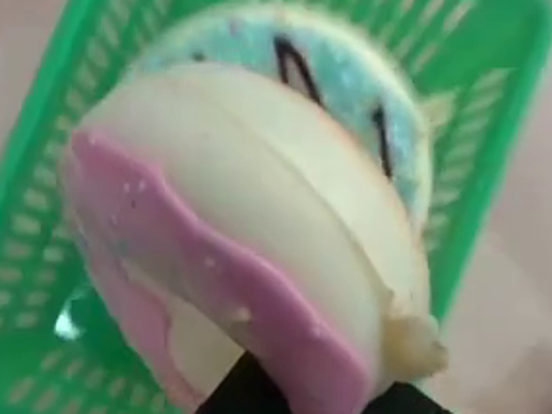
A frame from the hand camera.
**Depth-wise, pixel column 8, row 68 or pixel column 330, row 140: which comes first?**
Should be pixel column 330, row 140.

**Which of pixel column 276, row 260 and pixel column 142, row 310 is at the front, depth-wise?**
Pixel column 276, row 260, it seems.

**Which of these two is further from the camera: pixel column 184, row 175, pixel column 500, row 279?**
Pixel column 500, row 279.

**Please report the distance between the lens and pixel column 347, row 325. I need it in centimeters.**
I'd say 7.7 centimetres.

**Using depth, how far is pixel column 500, row 279 from pixel column 184, row 175? I need it in centimeters.**
Around 16.1 centimetres, point to point.

